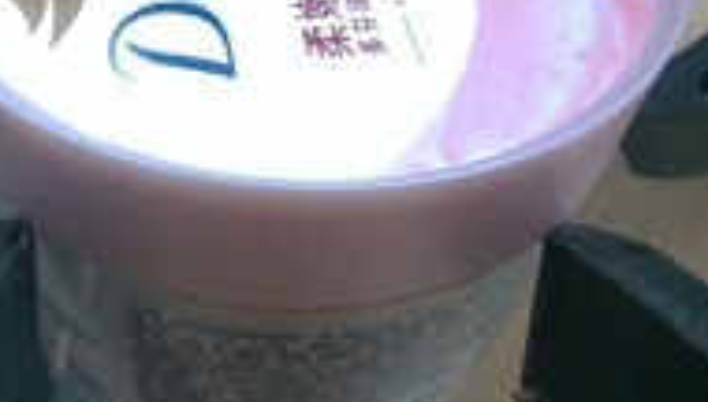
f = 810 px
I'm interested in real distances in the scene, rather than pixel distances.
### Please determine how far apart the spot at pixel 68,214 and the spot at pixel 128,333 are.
About 18mm.

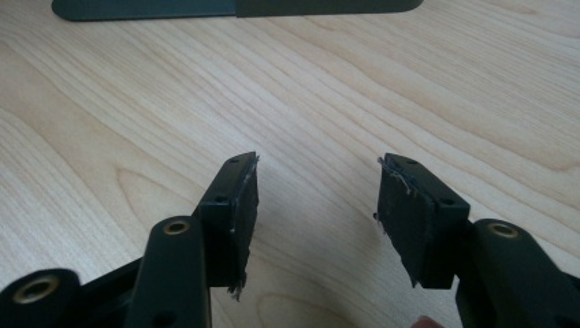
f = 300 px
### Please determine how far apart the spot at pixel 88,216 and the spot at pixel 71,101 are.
About 60mm.

